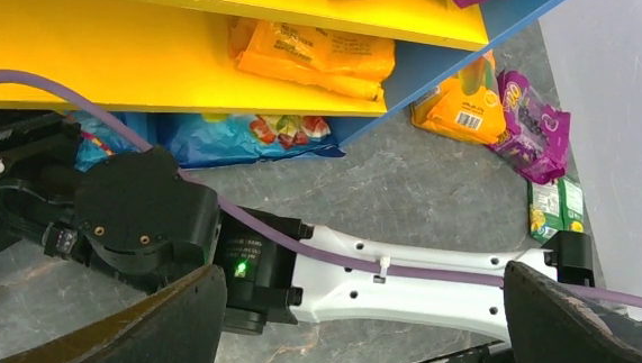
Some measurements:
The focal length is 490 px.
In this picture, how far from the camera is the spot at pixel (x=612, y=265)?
About 84.7 cm
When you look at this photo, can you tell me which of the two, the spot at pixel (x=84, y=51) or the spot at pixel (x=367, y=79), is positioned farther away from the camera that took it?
The spot at pixel (x=367, y=79)
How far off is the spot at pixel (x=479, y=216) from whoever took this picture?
About 70.7 cm
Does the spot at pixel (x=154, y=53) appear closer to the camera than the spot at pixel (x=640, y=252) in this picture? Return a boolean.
True
